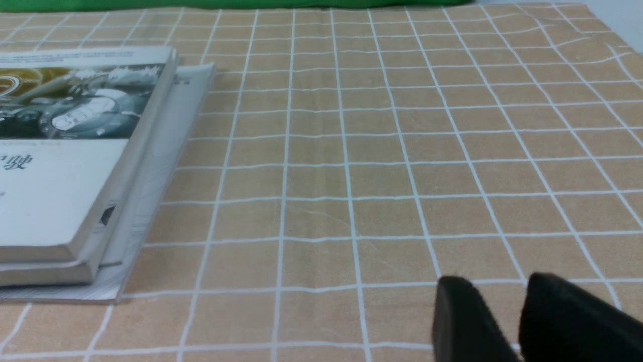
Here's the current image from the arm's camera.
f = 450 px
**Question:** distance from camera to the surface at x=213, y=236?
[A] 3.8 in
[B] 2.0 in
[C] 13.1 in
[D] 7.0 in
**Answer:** C

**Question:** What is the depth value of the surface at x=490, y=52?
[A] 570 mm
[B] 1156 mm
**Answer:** A

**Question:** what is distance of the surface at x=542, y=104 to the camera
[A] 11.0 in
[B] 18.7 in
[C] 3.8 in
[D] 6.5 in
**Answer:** B

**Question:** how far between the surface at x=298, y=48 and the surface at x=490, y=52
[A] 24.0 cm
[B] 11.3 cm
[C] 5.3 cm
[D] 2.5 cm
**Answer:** A

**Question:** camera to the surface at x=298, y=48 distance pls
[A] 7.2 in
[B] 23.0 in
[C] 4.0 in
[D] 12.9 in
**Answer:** B

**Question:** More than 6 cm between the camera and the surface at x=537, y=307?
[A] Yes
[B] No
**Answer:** A

